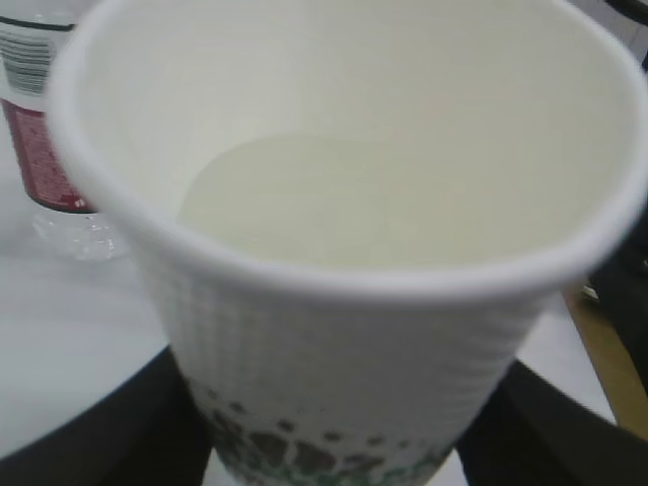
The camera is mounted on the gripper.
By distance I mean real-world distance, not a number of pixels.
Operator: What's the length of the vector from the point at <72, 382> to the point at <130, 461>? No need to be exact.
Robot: It comes to 17 centimeters.
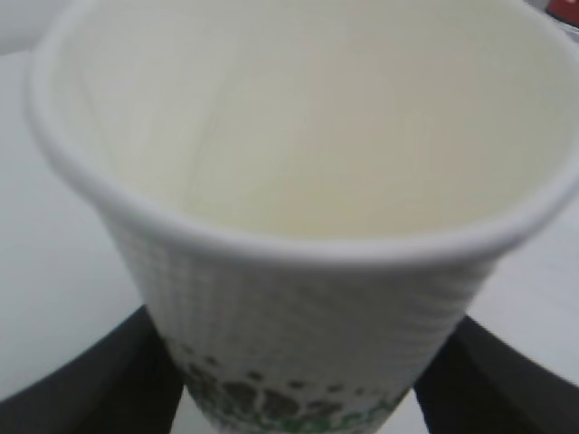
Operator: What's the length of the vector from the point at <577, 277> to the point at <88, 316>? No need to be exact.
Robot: It comes to 27 centimeters.
